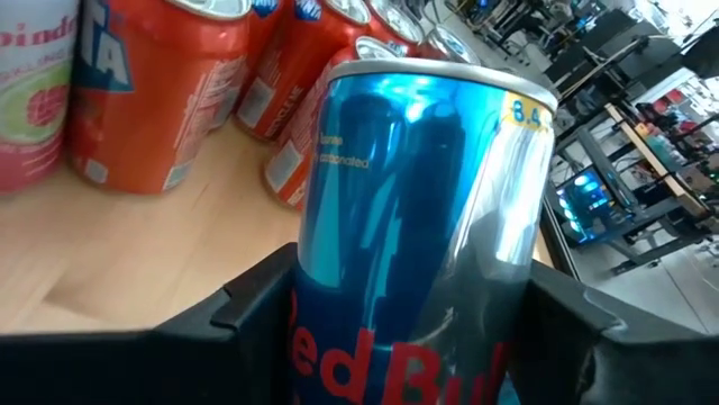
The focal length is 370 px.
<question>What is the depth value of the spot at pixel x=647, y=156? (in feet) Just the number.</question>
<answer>9.2</answer>
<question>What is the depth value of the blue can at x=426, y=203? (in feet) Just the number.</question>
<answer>0.2</answer>
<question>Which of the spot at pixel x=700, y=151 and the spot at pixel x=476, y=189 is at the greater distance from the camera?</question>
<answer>spot at pixel x=700, y=151</answer>
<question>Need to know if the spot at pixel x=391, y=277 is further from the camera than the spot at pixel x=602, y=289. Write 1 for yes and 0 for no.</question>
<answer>0</answer>
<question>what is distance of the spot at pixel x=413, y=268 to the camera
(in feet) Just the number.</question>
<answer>0.2</answer>
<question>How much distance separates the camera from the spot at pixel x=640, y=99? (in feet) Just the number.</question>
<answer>10.6</answer>
